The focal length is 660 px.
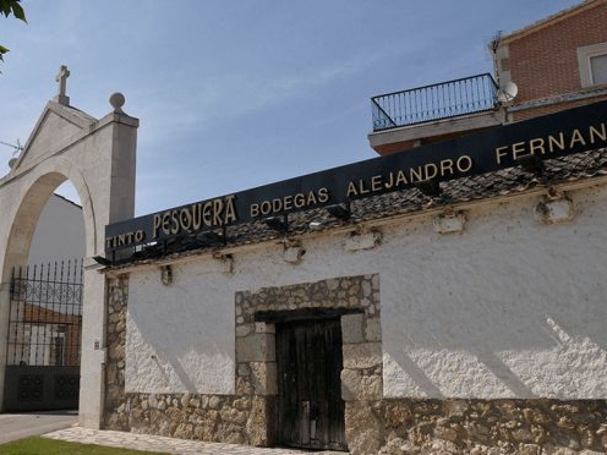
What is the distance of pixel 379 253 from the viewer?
837 centimetres

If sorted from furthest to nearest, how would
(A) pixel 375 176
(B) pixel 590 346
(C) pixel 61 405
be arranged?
(C) pixel 61 405, (A) pixel 375 176, (B) pixel 590 346

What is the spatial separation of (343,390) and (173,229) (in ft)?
14.0

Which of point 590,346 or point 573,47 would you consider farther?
point 573,47

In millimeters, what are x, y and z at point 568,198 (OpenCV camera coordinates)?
(2755, -299, 6981)

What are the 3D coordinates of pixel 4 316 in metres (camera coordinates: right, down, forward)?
(-7.10, 2.10, 15.32)

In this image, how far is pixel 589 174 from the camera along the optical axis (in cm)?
675

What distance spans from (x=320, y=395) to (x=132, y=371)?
12.8 ft

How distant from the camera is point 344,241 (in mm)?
8711

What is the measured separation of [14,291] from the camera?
15.6 metres

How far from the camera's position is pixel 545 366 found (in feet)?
22.7

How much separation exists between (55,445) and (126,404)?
1850mm

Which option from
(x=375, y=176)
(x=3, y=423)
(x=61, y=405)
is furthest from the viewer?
(x=61, y=405)

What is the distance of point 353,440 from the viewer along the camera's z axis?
26.9ft

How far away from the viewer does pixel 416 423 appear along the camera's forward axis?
772 centimetres

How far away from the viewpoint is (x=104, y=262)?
1176 cm

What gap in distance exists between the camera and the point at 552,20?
16236mm

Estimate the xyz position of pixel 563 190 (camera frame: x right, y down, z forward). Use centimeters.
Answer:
(269, -39, 695)

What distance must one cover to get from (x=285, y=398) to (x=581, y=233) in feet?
15.0

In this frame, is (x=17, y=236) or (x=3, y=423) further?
(x=17, y=236)

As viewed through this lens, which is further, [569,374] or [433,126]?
[433,126]

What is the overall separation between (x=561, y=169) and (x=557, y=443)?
287cm

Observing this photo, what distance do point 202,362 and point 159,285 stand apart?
5.48 feet
